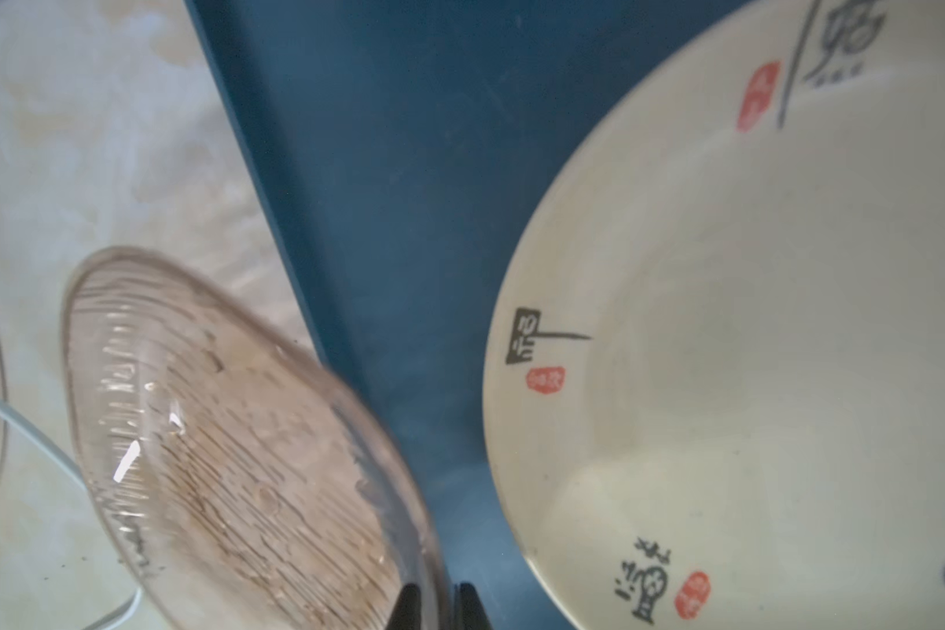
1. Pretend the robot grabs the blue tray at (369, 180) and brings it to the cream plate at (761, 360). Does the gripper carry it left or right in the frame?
right
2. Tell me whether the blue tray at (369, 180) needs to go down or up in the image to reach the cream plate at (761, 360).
down
